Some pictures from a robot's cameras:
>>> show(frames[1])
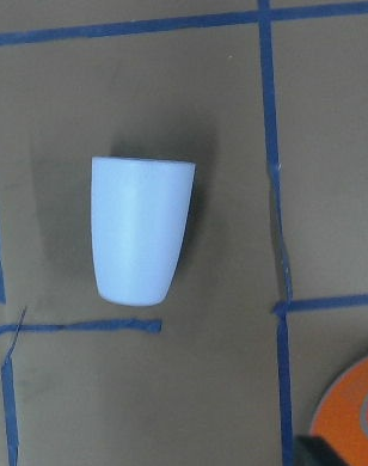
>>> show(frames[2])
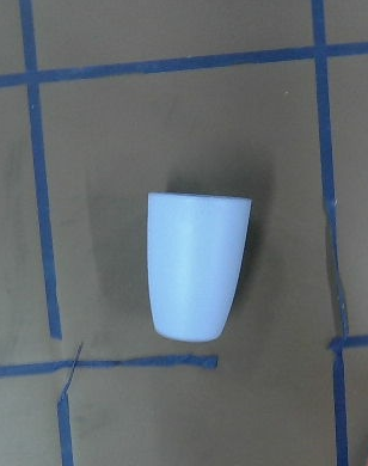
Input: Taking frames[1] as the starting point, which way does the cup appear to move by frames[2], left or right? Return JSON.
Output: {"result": "right"}
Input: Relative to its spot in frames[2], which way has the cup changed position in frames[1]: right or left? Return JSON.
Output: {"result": "left"}
